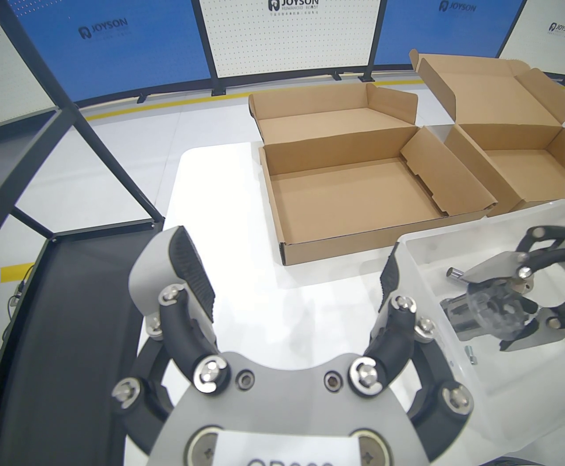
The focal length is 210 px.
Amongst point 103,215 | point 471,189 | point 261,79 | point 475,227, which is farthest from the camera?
point 261,79

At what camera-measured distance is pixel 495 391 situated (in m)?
0.216

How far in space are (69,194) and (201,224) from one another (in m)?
1.490

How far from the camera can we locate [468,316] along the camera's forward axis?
20.6 centimetres

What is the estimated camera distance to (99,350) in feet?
1.208

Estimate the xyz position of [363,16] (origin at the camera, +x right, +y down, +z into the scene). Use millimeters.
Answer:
(603, -1532, 1375)

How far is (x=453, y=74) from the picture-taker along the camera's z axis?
0.432m

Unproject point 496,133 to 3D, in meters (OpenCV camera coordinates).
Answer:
(0.450, -0.207, 0.397)

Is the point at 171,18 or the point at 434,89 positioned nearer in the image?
the point at 434,89

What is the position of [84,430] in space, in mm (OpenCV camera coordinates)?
(-301, 306, 286)

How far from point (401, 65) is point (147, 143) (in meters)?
2.171

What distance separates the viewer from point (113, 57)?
1357mm

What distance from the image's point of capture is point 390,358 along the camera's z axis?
0.067 metres

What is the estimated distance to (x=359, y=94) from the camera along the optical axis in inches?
19.93

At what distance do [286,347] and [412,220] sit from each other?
296 mm

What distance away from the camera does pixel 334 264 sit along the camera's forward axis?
31.9cm

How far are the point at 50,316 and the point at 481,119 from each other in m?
0.984

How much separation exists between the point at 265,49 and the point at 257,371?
1953 millimetres

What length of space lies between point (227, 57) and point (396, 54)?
1.387m

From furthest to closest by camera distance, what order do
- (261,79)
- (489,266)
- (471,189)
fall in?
1. (261,79)
2. (471,189)
3. (489,266)

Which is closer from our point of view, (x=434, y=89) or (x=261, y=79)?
(x=434, y=89)

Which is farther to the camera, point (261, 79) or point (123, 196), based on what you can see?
point (261, 79)

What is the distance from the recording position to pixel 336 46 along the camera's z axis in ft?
4.909
